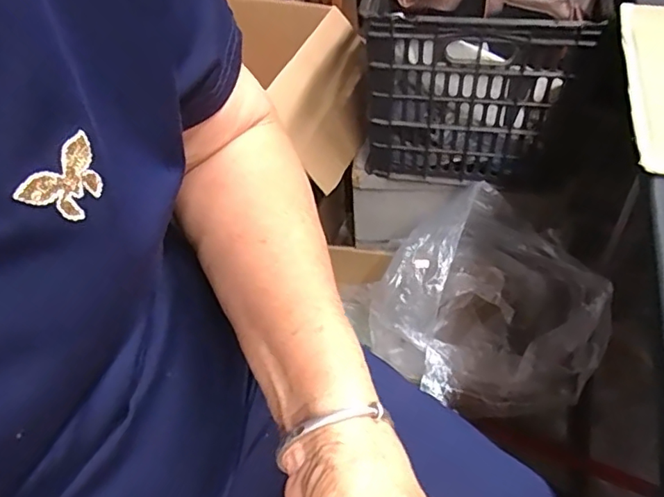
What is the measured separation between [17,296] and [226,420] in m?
0.18

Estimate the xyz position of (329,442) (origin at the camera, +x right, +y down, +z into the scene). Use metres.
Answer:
(-0.001, 0.077, 0.211)

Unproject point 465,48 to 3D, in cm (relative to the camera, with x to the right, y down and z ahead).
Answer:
(18.5, -27.7, 74.3)

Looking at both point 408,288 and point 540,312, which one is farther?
point 540,312

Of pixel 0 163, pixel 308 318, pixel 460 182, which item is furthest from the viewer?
pixel 460 182

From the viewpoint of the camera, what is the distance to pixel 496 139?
2.731 ft

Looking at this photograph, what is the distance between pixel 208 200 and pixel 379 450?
0.17m

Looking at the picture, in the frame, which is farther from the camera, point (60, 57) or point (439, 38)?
point (439, 38)

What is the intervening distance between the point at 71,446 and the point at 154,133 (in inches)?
5.38

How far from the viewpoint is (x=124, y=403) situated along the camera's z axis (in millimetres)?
255

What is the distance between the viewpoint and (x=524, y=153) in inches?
33.34

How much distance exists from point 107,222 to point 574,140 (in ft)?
2.60

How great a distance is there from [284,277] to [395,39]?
591mm

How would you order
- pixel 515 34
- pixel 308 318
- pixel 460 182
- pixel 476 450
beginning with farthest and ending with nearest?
1. pixel 460 182
2. pixel 515 34
3. pixel 476 450
4. pixel 308 318

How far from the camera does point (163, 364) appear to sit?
282 millimetres

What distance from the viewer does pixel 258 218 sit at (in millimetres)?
286

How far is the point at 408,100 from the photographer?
0.81 meters

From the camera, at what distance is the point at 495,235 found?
85.2 centimetres

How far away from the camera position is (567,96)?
77.4 cm

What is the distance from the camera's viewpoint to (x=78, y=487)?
0.777 ft

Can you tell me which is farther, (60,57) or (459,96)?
(459,96)

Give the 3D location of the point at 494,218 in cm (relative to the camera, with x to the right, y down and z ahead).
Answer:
(25.4, -4.7, 83.0)

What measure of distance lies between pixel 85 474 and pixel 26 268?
11.7 centimetres
